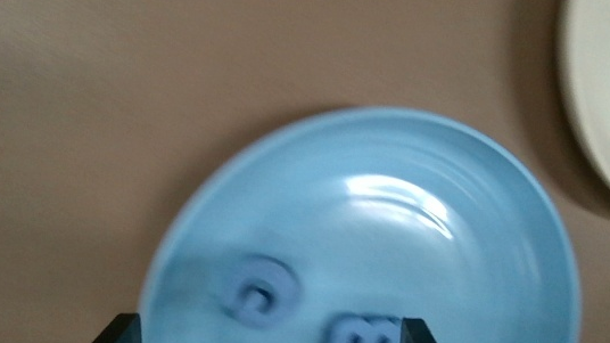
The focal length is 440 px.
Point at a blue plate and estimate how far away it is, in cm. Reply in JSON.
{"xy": [395, 212], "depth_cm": 20.6}
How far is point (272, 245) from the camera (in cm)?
19.7
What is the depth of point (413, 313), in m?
0.213
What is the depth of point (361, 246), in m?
0.205
